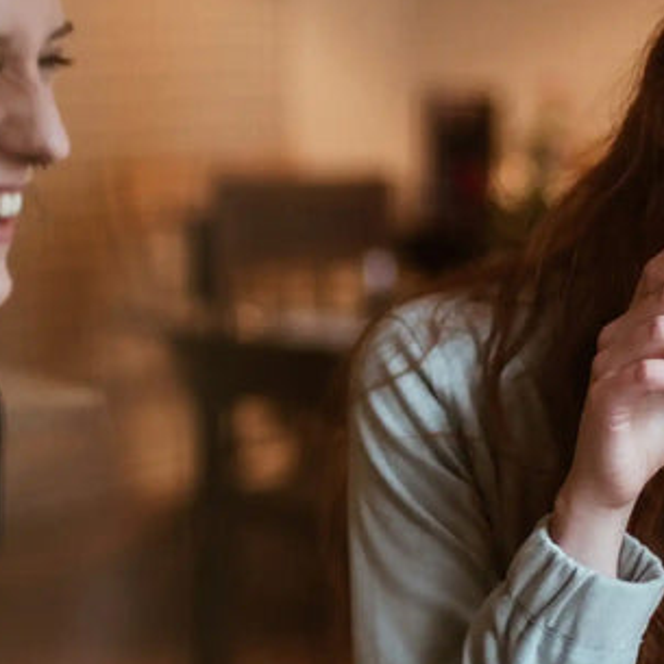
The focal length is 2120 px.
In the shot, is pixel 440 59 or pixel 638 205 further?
pixel 440 59

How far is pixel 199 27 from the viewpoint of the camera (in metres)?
1.73

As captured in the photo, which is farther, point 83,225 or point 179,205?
point 179,205

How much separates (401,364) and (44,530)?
319 mm

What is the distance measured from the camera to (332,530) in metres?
1.56

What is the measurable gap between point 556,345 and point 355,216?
9.19 ft

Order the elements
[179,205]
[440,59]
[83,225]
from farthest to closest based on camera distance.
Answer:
1. [440,59]
2. [179,205]
3. [83,225]

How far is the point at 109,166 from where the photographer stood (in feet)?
4.08

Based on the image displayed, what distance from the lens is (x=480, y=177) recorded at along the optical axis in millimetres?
5074

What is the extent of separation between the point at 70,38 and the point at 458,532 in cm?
44

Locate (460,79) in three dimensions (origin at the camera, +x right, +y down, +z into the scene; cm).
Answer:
(36, -70, 594)

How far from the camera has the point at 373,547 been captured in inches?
52.5

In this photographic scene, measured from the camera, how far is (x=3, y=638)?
109cm

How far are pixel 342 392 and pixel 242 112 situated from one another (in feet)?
5.79

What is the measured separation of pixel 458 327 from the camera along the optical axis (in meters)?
1.39

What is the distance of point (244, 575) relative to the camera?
424 cm

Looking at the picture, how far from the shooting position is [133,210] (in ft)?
4.81

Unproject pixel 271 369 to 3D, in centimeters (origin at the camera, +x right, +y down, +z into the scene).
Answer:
(-10, 6, 341)

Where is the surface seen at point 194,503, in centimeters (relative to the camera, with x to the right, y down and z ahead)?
(-21, 26, 323)

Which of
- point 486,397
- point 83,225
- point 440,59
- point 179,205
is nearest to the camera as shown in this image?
point 83,225

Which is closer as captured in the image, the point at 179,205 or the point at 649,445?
the point at 649,445

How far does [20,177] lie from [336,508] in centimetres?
59

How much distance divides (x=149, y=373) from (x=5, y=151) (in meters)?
0.71
